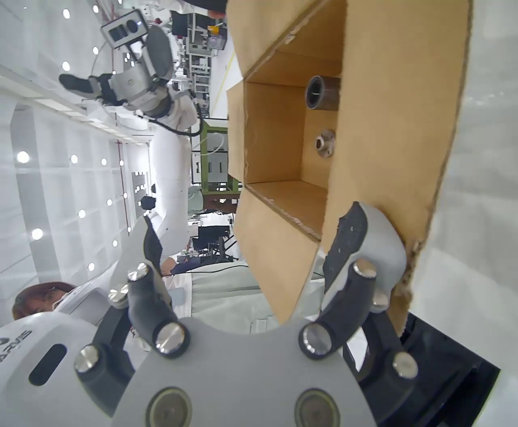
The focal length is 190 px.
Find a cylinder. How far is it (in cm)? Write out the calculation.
Pixel: (322, 91)
Endpoints: (321, 109), (323, 76)
Span in pixels = sqrt((323 - 321)**2 + (109 - 76)**2) = 33 px
True span ~ 4.9 cm
Depth = focal length * true span / span in pixels = 190 * 4.9 / 33 = 28.2 cm
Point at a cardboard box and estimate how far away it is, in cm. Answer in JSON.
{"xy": [391, 128], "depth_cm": 10.3}
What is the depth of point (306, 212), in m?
0.285
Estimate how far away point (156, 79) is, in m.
0.263
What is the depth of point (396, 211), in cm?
10.1
